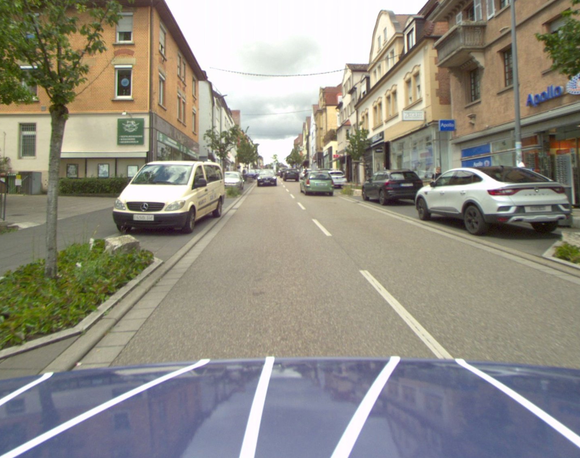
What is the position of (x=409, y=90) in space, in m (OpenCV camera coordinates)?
(7.89, -9.25, 23.96)

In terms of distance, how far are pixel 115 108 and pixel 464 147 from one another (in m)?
18.3

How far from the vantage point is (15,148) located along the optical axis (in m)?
19.3

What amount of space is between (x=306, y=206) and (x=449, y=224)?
6739 millimetres

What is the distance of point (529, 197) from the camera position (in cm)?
786

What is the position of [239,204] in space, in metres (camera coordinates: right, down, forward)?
(-2.63, -1.31, 18.68)

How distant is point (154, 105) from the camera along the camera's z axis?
64.4ft

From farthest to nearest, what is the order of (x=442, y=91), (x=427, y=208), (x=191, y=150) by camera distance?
(x=191, y=150)
(x=442, y=91)
(x=427, y=208)

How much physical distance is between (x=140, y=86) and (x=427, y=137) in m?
17.3

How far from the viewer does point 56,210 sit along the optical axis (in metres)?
14.0

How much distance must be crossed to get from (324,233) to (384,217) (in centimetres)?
452

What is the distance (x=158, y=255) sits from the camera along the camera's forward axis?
751cm

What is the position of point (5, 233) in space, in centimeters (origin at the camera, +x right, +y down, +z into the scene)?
(-692, 10, 875)

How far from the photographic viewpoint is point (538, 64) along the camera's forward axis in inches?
485

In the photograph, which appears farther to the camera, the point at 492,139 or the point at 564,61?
the point at 492,139

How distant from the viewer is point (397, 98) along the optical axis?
84.1 feet

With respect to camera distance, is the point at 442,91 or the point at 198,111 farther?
the point at 198,111

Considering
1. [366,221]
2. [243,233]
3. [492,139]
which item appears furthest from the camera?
[492,139]

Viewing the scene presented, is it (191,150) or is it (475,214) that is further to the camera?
(191,150)

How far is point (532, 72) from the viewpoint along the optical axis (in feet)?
41.4

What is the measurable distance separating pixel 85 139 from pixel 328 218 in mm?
15009

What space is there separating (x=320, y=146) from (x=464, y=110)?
146 ft

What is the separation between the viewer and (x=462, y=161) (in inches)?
698
